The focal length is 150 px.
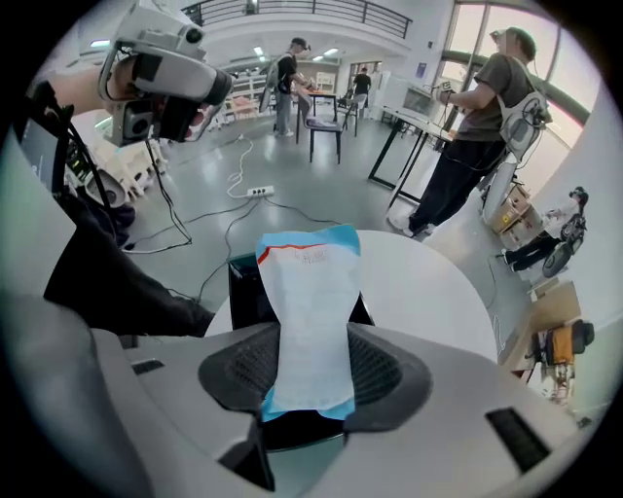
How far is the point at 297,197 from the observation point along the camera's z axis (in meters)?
1.331

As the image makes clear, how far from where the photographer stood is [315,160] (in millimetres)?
1746

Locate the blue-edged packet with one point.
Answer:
(311, 293)

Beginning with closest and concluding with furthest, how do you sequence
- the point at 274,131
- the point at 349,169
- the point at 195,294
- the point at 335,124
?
1. the point at 195,294
2. the point at 335,124
3. the point at 349,169
4. the point at 274,131

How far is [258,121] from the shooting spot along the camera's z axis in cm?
267.2

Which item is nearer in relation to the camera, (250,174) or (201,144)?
(250,174)

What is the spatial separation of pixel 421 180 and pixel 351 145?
1.266 meters

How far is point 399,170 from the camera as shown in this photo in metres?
1.874

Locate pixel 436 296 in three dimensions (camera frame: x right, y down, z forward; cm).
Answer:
(22.2, 8.4, 21.8)

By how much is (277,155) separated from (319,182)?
2.710 ft

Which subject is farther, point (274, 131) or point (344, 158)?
point (274, 131)

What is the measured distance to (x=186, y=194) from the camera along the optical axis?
4.120 feet

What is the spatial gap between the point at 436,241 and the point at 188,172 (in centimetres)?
305.3

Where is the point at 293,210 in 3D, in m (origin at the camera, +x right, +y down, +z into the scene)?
(-0.185, -0.345, 1.246)

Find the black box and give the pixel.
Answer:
[247,291]

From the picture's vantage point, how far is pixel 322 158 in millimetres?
1789

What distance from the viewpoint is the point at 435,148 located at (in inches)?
111.61

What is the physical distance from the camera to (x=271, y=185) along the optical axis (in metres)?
1.402
